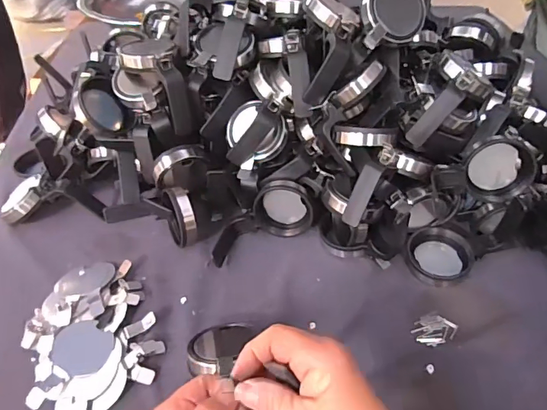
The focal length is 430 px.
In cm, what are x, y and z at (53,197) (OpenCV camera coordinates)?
(-27.1, -0.9, 53.8)

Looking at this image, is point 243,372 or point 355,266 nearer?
point 243,372

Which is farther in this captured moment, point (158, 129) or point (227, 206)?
point (227, 206)

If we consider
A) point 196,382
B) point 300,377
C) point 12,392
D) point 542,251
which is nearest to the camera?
point 300,377

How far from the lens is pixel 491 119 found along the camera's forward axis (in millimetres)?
472

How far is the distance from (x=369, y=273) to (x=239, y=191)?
190mm

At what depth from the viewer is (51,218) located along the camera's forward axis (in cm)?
56.2

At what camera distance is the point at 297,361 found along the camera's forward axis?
0.870 ft

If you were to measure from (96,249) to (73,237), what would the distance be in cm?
4.1

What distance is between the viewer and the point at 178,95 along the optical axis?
48.5 cm

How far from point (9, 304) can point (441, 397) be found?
44.9 centimetres

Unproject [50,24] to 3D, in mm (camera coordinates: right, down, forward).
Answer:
(-1082, -877, 2128)

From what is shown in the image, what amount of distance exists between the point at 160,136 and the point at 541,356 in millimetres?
464

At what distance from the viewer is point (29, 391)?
39.4cm

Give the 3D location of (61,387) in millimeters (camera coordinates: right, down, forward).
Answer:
(-195, 169, 400)

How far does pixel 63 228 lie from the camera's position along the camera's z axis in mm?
553

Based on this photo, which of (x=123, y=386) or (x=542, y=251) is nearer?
(x=123, y=386)

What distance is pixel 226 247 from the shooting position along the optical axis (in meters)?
0.509

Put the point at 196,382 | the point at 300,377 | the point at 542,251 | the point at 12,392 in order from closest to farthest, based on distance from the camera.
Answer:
1. the point at 300,377
2. the point at 196,382
3. the point at 12,392
4. the point at 542,251

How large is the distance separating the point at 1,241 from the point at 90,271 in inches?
5.64

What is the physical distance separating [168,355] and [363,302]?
0.687 feet

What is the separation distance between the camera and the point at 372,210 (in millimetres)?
473

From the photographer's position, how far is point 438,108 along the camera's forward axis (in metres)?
0.450
